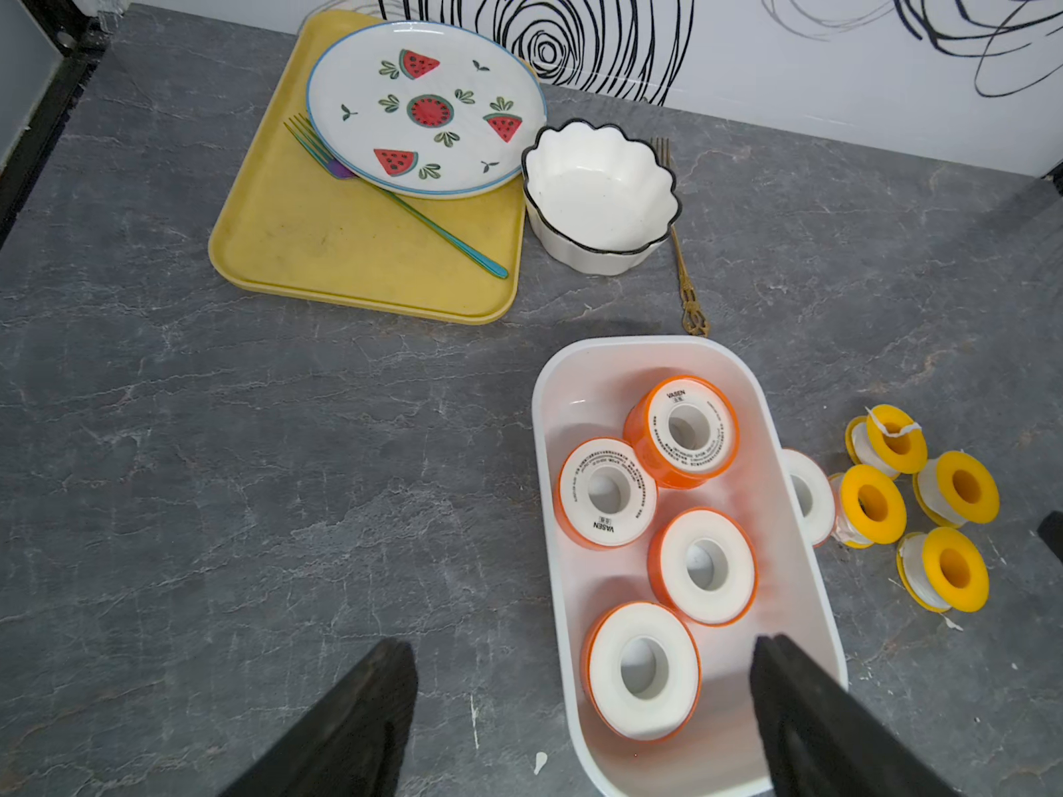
Query: Which side of the yellow spool near (951, 585), right or left in the camera view, faces away from the fork near (300, 123)?
1: right 2: left
Result: 1: right
Query: To grab the fork near (300, 123) from the side while staying clear of the yellow spool near (951, 585), approach from its left or right side, camera's view?
1: left 2: right
Result: 1: left
